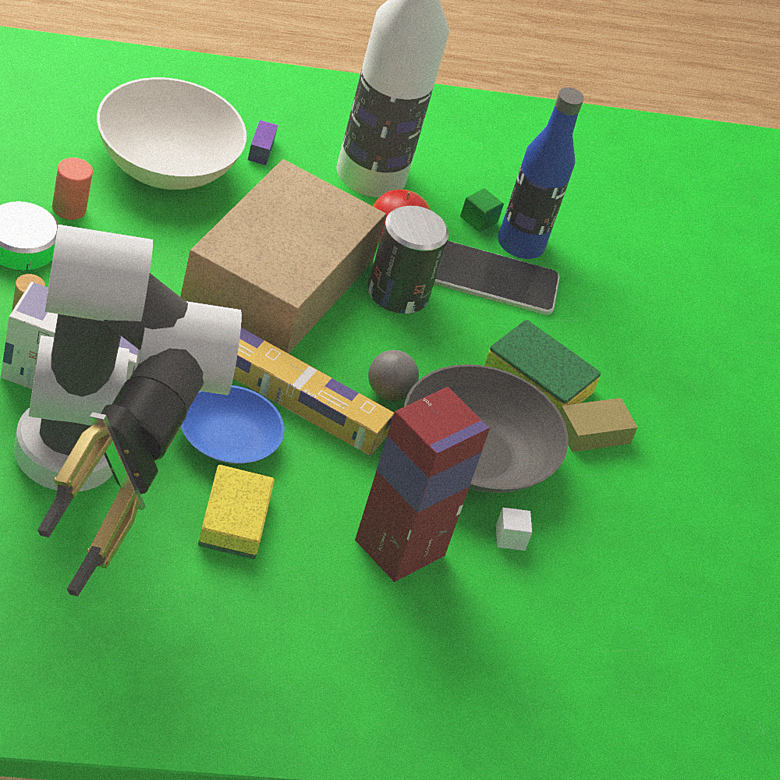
Question: depth from camera for the can at pixel (x=408, y=260)
Roughly is fine.
Answer: 2.7 metres

Question: Is the cube at pixel (x=513, y=529) more than 0.02 metres in width? Reply YES or NO.
Answer: YES

Question: What's the range from the camera to the box at pixel (x=311, y=394)? Roughly is fine.
Answer: 2.6 metres

